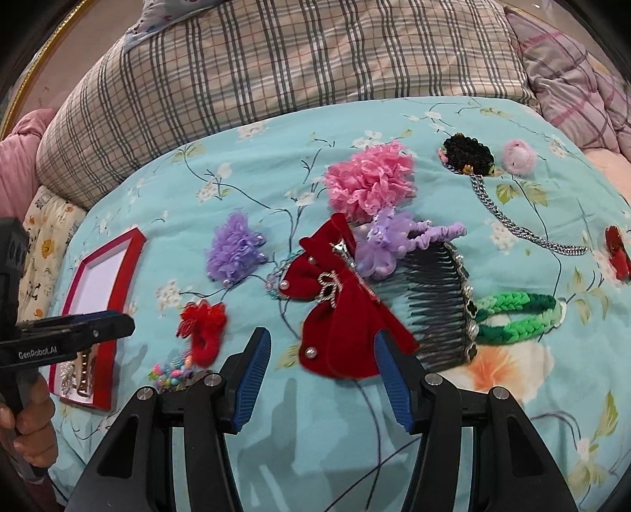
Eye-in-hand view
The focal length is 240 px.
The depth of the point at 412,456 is 9.0 cm.
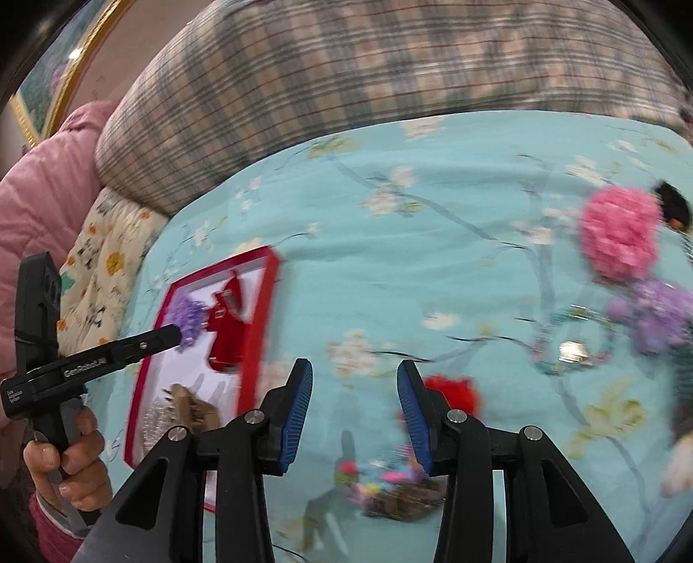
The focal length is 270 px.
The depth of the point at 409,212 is 27.6 cm.
